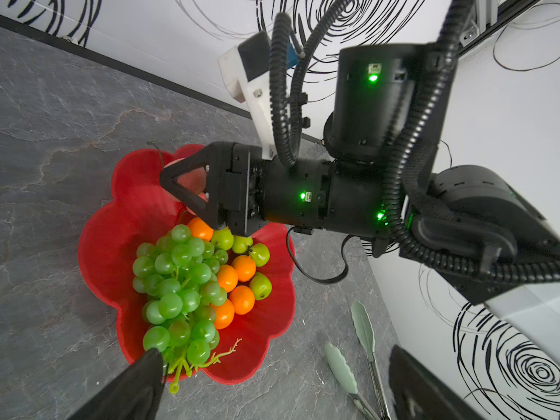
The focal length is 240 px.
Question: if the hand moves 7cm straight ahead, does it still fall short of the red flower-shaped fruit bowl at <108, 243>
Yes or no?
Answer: yes

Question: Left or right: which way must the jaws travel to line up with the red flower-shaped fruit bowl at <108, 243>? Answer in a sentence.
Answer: Compared with the jaws, the red flower-shaped fruit bowl at <108, 243> is off to the left.

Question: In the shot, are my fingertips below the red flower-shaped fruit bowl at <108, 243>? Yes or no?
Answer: Yes.

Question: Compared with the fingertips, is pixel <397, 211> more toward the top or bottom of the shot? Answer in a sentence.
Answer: Pixel <397, 211> is nearer the top of the shot than the fingertips.

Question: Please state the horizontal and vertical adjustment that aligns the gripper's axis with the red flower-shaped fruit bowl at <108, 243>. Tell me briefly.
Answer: You'd move 14.6cm left and 2.6cm down.

